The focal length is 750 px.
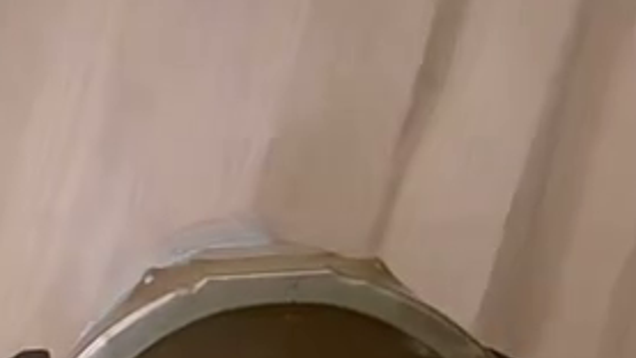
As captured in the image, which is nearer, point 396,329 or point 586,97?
point 396,329

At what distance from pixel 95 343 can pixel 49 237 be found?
0.723ft

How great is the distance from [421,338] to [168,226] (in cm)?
21.5

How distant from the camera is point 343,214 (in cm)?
28.9

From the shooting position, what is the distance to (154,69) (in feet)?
0.941

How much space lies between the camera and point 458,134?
29.5cm

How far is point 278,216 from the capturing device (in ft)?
0.942

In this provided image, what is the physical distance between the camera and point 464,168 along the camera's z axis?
0.295 m

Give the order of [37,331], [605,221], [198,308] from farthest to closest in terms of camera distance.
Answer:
[605,221] → [37,331] → [198,308]

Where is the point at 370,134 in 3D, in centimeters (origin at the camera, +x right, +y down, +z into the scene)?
(1.8, -1.6, 29.2)

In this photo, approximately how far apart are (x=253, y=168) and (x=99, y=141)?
6.1 centimetres

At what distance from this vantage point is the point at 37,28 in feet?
0.932

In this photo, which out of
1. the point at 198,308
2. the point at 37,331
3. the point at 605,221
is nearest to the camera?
the point at 198,308

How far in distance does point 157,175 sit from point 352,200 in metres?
0.075

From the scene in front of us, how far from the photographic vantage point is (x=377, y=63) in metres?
0.295

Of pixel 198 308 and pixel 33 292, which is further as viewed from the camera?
pixel 33 292

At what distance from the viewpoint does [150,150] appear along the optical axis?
28.4 centimetres

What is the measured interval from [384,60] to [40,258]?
152 millimetres

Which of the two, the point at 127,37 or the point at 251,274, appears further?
the point at 127,37

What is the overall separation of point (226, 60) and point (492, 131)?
0.103m

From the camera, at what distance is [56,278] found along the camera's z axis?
0.277 metres

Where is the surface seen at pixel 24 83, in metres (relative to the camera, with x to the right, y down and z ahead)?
(-0.115, -0.038, 0.282)

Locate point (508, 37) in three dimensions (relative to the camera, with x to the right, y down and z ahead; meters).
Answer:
(0.068, -0.051, 0.300)
